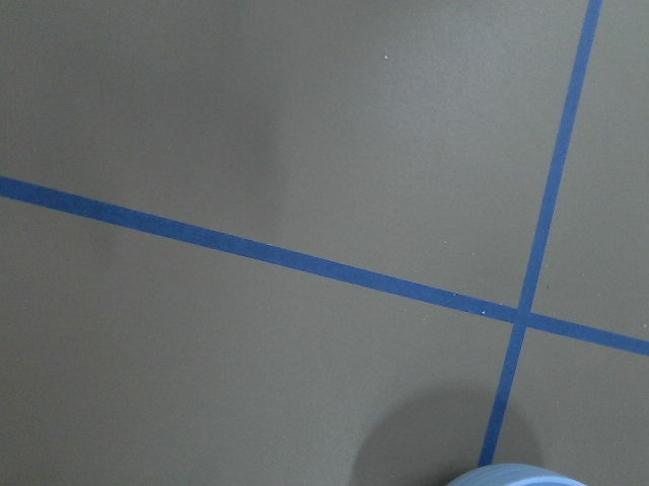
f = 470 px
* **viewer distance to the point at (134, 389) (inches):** 10.1
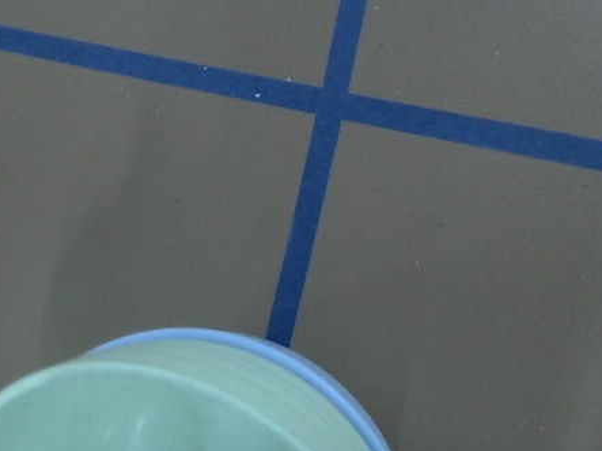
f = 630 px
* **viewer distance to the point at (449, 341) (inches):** 8.6
